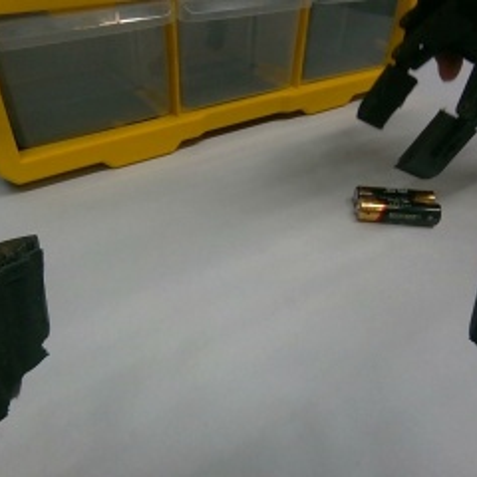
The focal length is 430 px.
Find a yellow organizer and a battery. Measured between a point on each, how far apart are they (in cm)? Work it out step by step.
Yellow organizer: pixel (90, 82), depth ≈ 28.7 cm
Battery: pixel (386, 205), depth ≈ 27.0 cm
Offset in the image plane ≈ 20.8 cm
Depth offset = 28.7 - 27.0 = 1.7 cm
Total distance = √(offset in the image plane² + depth offset²) = √(20.8² + 1.7²) = 20.9 cm
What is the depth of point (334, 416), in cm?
17.5
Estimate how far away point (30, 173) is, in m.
0.289
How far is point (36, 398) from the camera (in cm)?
17.9
